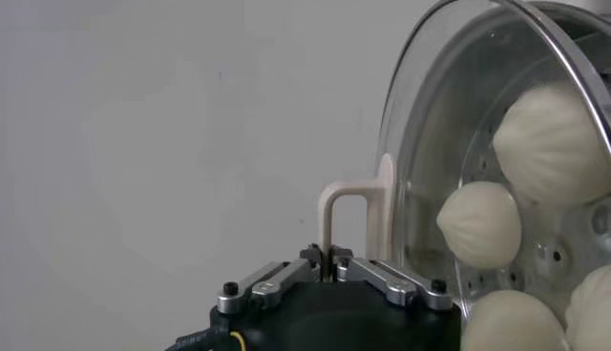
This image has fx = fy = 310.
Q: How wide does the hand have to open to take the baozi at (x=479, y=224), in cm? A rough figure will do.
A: 6
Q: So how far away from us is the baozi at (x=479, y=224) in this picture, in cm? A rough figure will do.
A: 25
